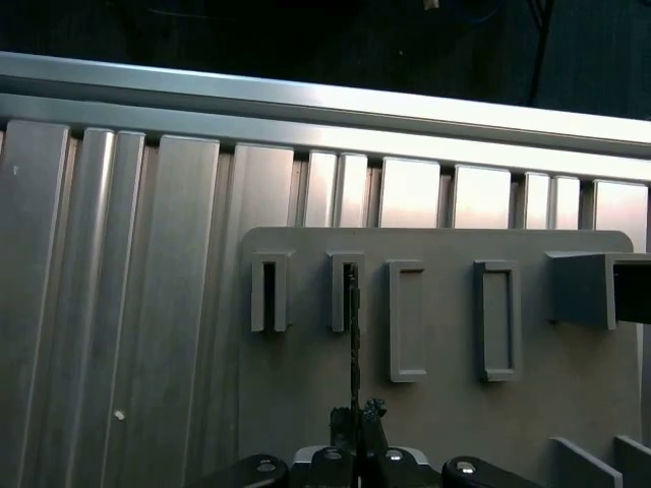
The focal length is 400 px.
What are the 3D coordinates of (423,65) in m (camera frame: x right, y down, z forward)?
(0.261, -0.484, 1.052)

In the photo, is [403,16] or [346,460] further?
[403,16]

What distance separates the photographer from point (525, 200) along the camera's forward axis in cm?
21.8

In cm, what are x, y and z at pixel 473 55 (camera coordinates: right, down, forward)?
(39.8, -51.7, 106.4)

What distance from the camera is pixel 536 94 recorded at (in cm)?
106.1

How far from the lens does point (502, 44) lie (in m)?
1.072

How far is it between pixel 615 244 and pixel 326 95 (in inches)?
6.90

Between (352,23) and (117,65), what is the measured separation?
39.11 inches

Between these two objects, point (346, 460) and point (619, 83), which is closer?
point (346, 460)

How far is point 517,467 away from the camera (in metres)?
0.204

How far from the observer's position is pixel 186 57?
1.028 metres

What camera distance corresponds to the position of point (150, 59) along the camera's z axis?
1027mm

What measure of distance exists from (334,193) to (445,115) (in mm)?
74

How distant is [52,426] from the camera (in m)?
0.199

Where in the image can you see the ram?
(353,329)

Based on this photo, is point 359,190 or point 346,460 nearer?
point 346,460

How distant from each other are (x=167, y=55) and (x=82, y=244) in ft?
3.288

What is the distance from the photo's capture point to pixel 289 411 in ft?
0.656
